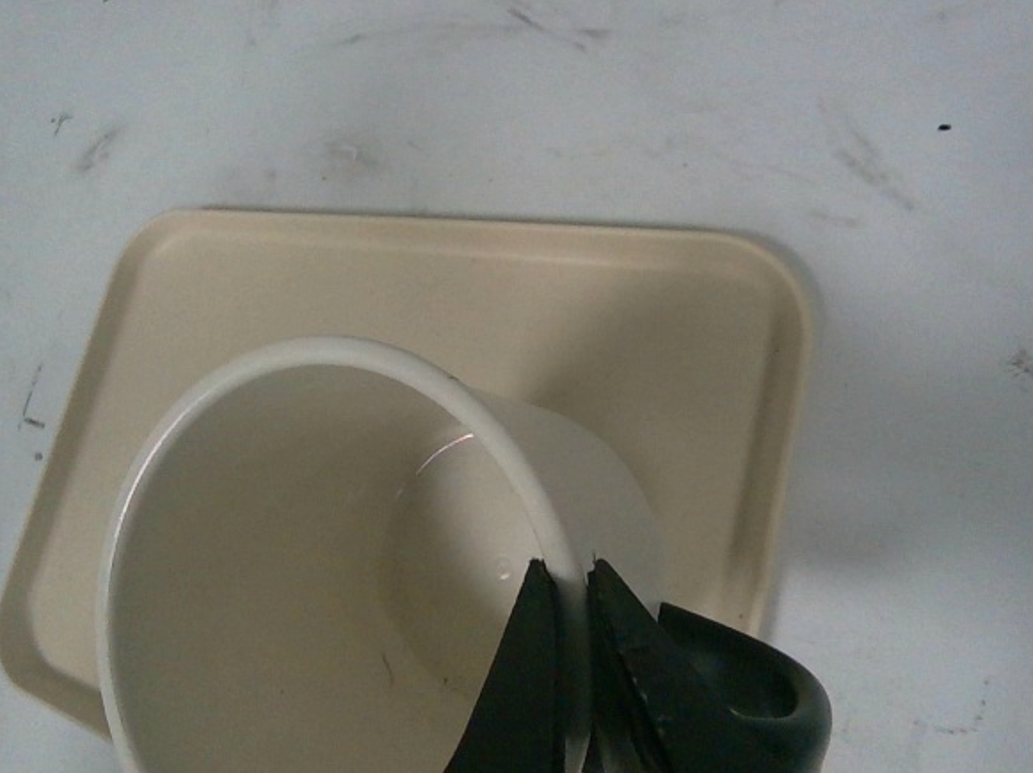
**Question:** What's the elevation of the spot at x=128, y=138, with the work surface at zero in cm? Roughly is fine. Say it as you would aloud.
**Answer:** zero centimetres

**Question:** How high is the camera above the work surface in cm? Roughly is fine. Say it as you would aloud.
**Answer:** twenty-three centimetres

